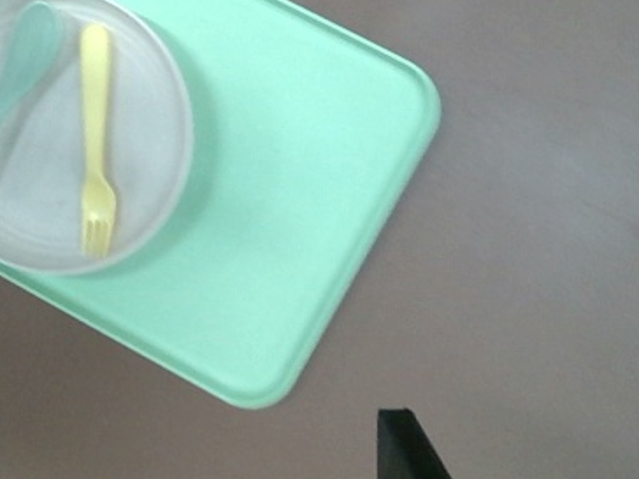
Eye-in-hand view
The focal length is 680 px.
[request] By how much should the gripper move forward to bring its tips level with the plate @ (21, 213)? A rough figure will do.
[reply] Estimated 33 centimeters.
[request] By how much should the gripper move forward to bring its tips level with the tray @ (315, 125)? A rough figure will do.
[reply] Estimated 31 centimeters.
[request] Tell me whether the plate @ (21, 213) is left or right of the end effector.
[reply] My answer: left.
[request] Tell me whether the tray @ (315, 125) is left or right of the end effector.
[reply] Right, as far as I can tell.
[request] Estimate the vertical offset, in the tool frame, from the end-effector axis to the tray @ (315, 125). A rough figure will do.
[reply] It's 6 centimeters up.
